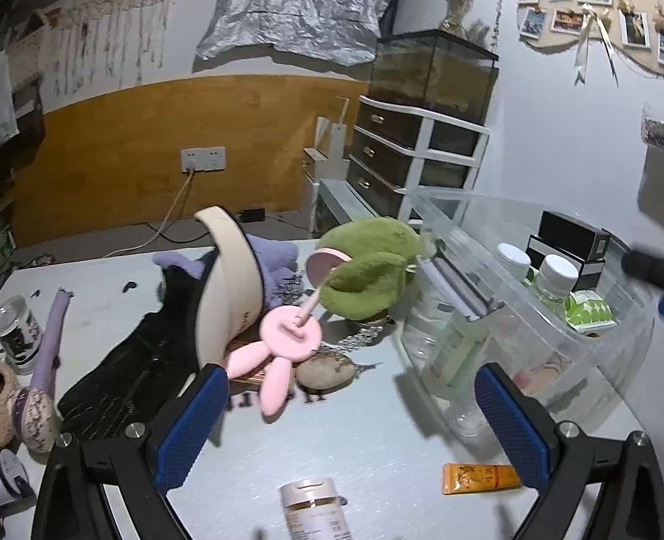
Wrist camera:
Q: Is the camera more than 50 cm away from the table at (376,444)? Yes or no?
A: no
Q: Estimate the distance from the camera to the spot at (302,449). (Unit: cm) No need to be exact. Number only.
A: 26
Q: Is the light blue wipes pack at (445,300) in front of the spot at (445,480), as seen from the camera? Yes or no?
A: not in frame
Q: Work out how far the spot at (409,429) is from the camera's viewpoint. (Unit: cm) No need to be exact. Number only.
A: 29
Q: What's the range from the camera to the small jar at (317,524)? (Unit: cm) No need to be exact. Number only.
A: 17
